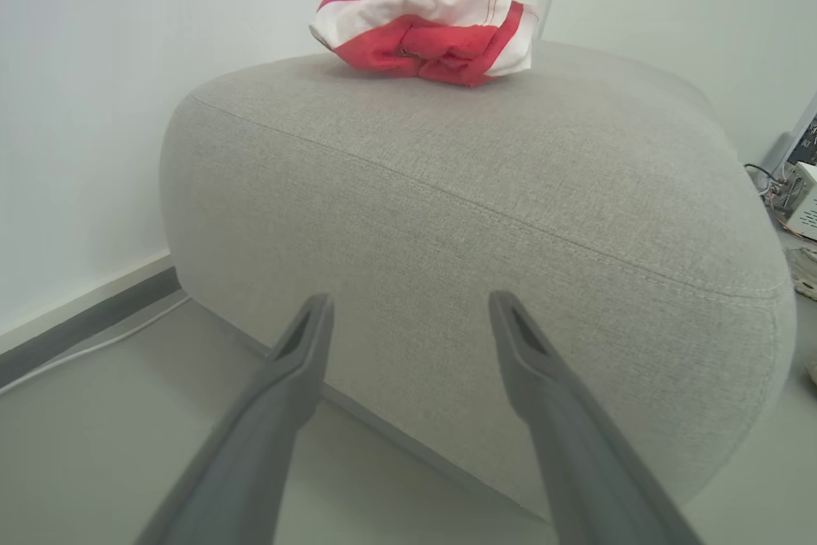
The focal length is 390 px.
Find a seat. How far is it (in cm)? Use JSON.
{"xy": [482, 211], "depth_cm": 25.2}
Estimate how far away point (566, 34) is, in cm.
143.4
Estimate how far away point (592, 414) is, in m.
0.071
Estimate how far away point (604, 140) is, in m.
0.303
